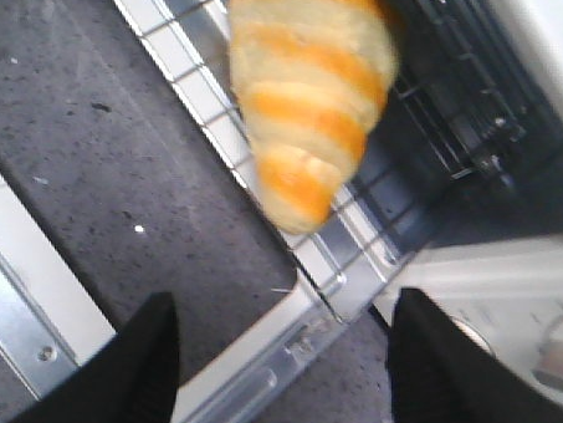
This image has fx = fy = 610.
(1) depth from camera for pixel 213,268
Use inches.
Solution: 13.2 inches
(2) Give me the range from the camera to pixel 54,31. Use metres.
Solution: 0.312 metres
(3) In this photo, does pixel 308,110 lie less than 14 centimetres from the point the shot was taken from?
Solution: no
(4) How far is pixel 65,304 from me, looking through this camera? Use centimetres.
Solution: 26.1 centimetres
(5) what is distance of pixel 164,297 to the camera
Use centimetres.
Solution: 11.1 centimetres
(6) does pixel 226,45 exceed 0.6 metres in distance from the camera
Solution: no
